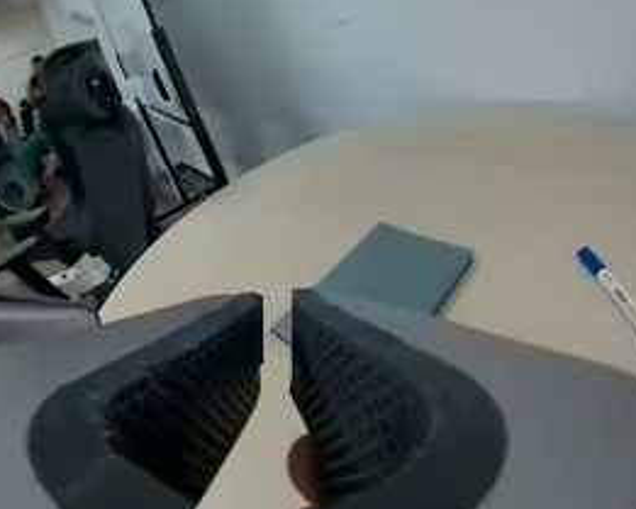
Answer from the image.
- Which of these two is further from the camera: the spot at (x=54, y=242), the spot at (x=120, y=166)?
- The spot at (x=54, y=242) lies farther out.
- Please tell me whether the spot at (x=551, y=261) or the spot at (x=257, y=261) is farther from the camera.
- My answer is the spot at (x=257, y=261).
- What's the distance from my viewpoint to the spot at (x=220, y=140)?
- Depth: 210.6 cm.
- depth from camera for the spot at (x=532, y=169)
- It's about 57.4 cm away.
